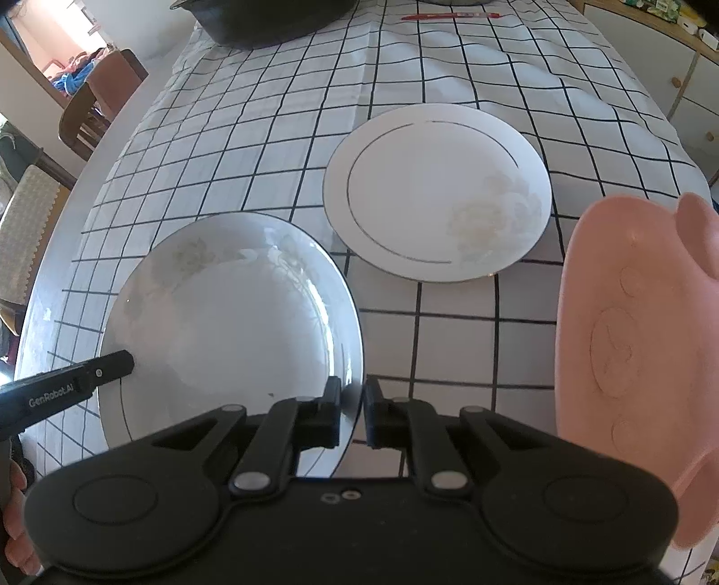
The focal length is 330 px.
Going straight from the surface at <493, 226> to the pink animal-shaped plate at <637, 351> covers 0.128 metres.
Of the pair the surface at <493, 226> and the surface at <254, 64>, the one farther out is the surface at <254, 64>.
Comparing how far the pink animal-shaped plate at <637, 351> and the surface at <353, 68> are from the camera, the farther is the surface at <353, 68>.
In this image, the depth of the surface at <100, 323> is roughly 0.258 metres.
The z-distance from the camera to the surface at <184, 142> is 0.313 metres.
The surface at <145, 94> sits 0.415 metres from the camera.
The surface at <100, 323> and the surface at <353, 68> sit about 0.365 metres from each other.
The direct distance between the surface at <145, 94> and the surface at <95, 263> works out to 0.357 metres.
